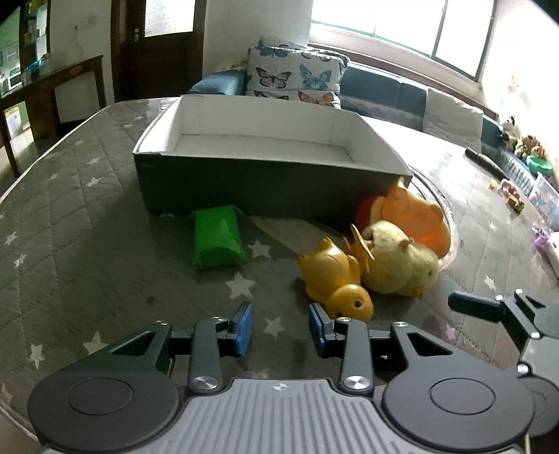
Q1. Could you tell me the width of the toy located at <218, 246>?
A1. It's about 4 centimetres across.

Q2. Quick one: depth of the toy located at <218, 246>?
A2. It's 19 centimetres away.

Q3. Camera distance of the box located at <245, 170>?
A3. About 21 centimetres.

